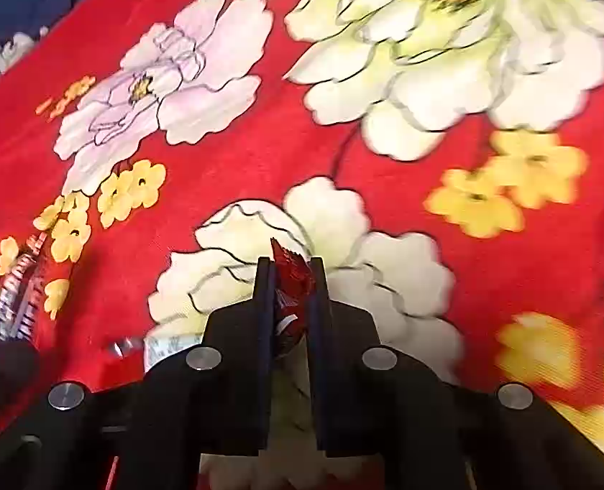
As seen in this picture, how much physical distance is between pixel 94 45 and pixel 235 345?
0.35 m

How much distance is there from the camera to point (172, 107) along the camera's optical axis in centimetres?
22.3

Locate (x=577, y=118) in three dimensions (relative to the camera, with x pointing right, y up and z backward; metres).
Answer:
(0.089, 0.036, -0.117)

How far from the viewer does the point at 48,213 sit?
8.92 inches

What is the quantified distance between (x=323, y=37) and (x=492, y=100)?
92 millimetres

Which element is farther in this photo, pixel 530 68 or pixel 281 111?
pixel 281 111

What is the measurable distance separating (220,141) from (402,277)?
103 mm

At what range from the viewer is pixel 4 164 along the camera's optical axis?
0.946 feet

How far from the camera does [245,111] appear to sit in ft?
0.63

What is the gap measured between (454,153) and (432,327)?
2.27 inches

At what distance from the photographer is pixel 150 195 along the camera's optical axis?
192mm

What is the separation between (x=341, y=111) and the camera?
0.17m

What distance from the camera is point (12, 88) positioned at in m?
0.37

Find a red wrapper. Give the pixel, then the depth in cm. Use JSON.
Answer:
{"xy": [290, 299], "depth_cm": 12.7}

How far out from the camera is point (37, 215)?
0.23 meters

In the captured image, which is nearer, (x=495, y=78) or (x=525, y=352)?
(x=525, y=352)

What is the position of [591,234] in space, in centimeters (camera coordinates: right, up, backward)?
(8.4, -0.1, -10.9)

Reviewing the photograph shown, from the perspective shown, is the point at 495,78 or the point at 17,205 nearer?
the point at 495,78
